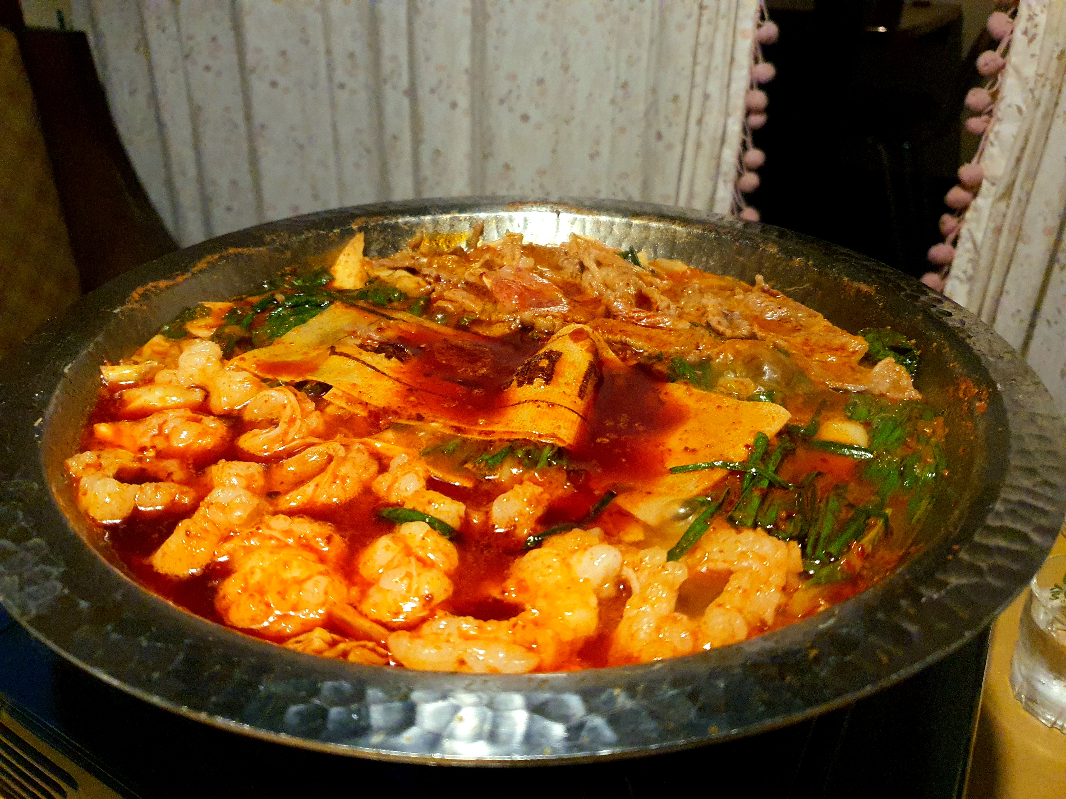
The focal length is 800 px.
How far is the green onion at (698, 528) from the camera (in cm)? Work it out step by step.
Edges: (730, 487), (669, 561)
True size ≈ 2.4 cm
Apparent size = √((730 − 669)² + (561 − 487)²) = 96 px
Depth = focal length × true size / apparent size = 800 × 2.4 / 96 = 20.0 cm
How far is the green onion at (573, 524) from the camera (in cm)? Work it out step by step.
Edges: (524, 548), (615, 495)
True size ≈ 2.7 cm
Apparent size = √((615 − 524)² + (548 − 495)²) = 105 px
Depth = focal length × true size / apparent size = 800 × 2.7 / 105 = 20.6 cm
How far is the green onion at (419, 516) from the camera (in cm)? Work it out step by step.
Edges: (379, 510), (455, 529)
True size ≈ 2.0 cm
Apparent size = √((455 − 379)² + (529 − 510)²) = 78 px
Depth = focal length × true size / apparent size = 800 × 2.0 / 78 = 20.5 cm
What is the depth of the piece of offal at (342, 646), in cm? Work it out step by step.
Edges: (286, 641), (389, 662)
True size ≈ 2.2 cm
Apparent size = √((389 − 286)² + (662 − 641)²) = 105 px
Depth = focal length × true size / apparent size = 800 × 2.2 / 105 = 16.8 cm
